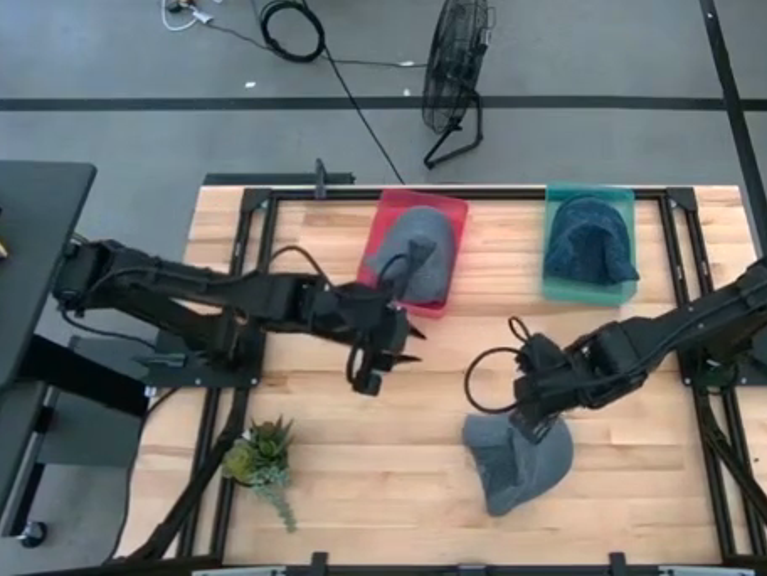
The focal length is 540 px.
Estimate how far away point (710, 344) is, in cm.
91.9
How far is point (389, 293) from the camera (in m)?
0.823
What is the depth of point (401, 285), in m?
0.823
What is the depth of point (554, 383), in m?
0.638
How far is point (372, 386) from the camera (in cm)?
78.9
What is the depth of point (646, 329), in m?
0.627
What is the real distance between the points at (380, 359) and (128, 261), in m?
0.355
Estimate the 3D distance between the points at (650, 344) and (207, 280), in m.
0.557
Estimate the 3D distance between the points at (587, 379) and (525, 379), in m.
0.075
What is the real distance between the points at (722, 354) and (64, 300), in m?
0.961
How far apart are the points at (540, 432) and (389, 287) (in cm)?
31.0
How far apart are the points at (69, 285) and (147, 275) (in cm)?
10.3
